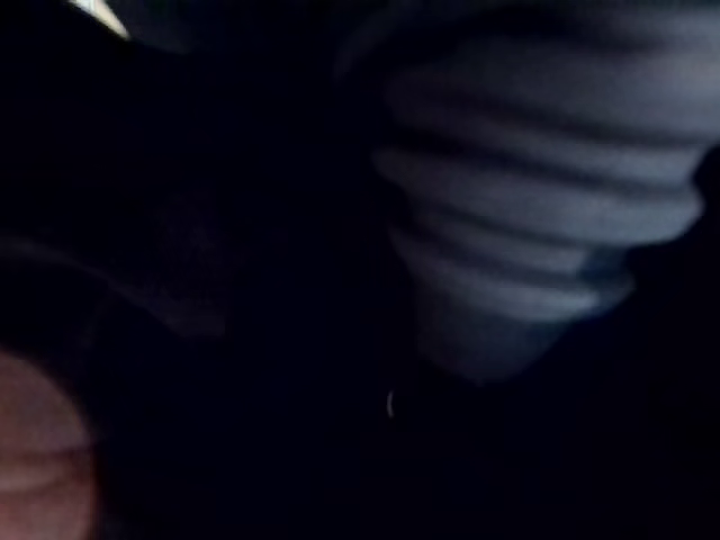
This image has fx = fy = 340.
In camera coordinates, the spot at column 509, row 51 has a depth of 2.6 inches.
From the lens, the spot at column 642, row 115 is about 2.4 inches away.
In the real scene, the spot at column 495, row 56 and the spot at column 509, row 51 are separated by 0.1 inches, point to point.
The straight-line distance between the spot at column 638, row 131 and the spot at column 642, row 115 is 0.1 inches.
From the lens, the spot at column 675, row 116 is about 2.4 inches away.
